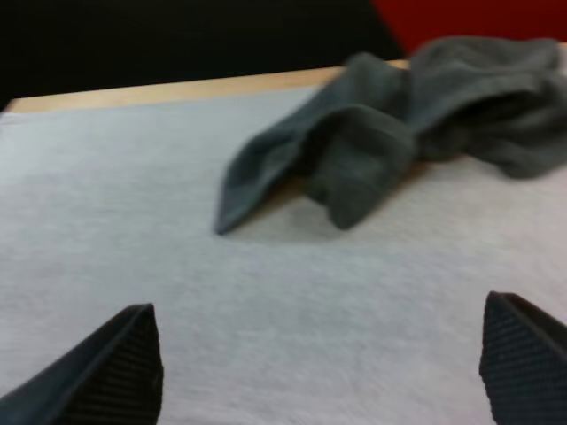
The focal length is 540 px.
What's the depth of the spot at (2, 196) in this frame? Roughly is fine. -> Its depth is about 0.75m.
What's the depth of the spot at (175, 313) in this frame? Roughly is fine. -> Its depth is about 0.53m.
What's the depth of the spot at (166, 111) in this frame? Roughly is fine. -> Its depth is about 0.77m.
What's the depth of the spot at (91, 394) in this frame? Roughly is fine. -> Its depth is about 0.08m.
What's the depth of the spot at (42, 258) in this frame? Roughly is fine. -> Its depth is about 0.64m.
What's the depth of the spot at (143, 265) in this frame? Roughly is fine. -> Its depth is about 0.59m.
